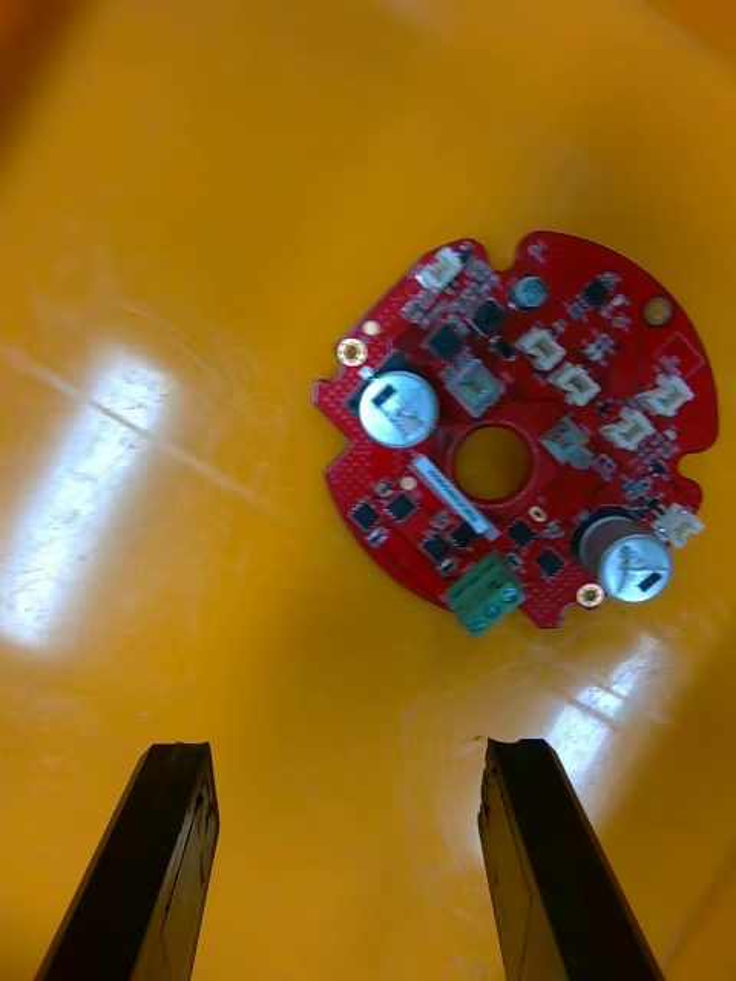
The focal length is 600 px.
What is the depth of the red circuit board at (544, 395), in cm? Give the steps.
Real size ~ 9.0 cm
Opposite edges: (363, 545), (668, 294)
Size in pixels = sqrt((668 - 363)**2 + (545 - 294)**2) = 395 px
Distance from the camera = focal length * real size / size in pixels = 600 * 9.0 / 395 = 13.7 cm
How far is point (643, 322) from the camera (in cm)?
13.4
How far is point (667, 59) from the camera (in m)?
0.14
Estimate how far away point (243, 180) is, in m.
0.14
